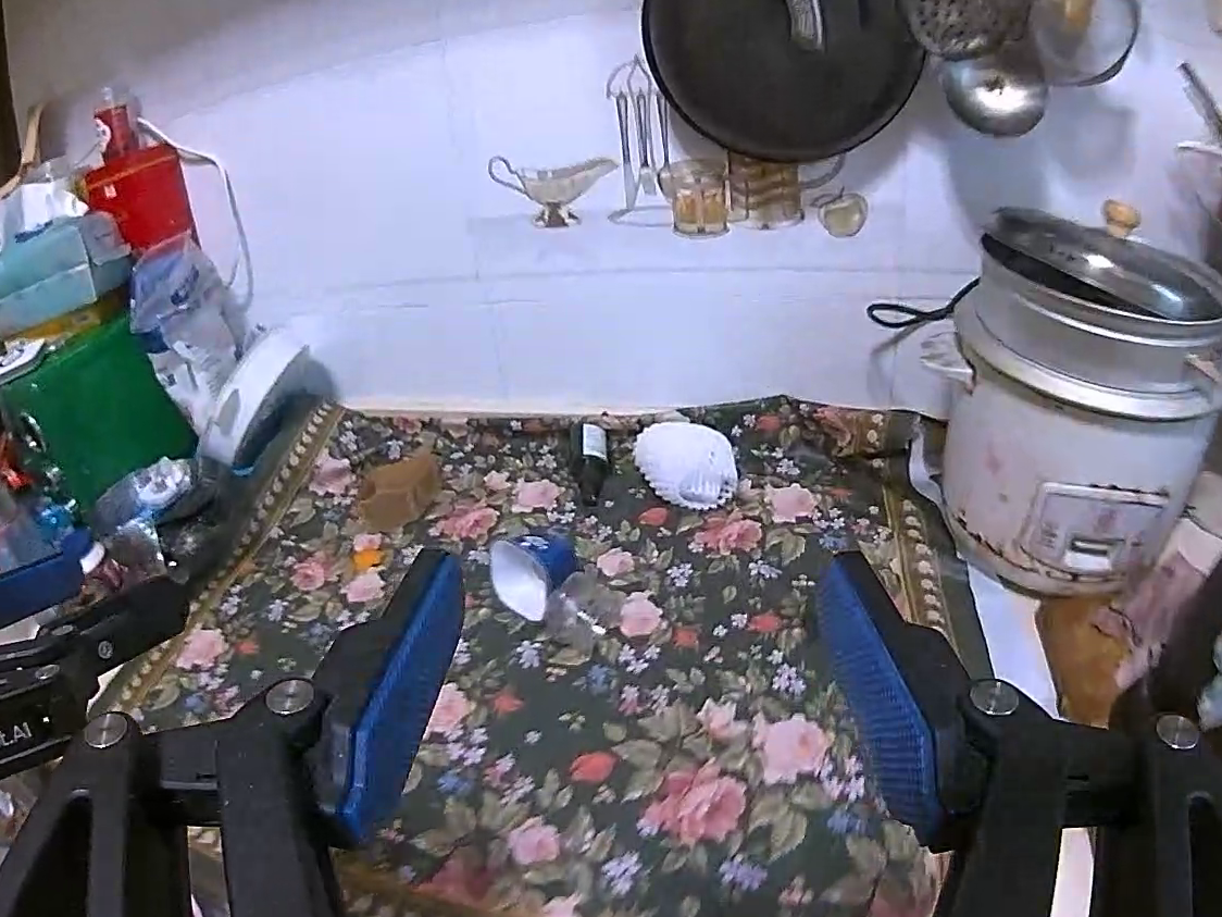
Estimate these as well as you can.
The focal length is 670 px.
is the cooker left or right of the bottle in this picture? right
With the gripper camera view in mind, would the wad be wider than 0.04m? yep
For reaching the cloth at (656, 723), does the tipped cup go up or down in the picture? down
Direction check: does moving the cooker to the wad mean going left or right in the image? left
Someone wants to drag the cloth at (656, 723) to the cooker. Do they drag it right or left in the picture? right
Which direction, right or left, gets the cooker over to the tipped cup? left
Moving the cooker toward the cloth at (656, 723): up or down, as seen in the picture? down
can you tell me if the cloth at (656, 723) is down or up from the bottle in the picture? down
